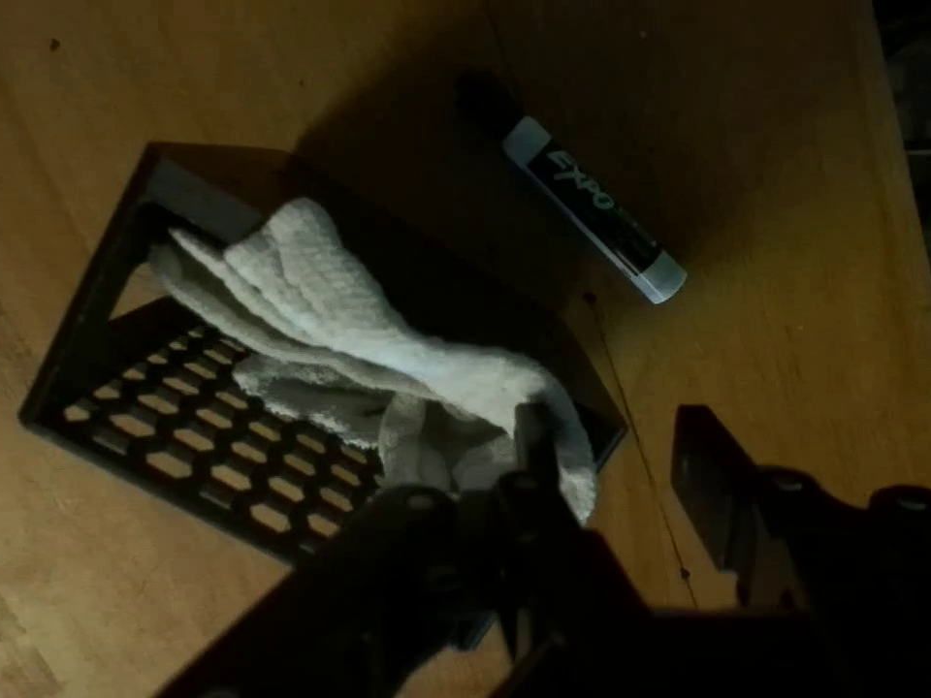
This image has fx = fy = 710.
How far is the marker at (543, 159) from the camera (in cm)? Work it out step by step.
Real span ≈ 12.1 cm
Edge pixels: (460, 76), (675, 292)
Apparent span = √((675 − 460)² + (292 − 76)²) = 305 px
Distance = focal length × real span ÷ apparent span = 710 × 12.1 ÷ 305 = 28.2 cm
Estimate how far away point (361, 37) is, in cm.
28.0
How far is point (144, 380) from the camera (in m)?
0.22
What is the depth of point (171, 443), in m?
0.20
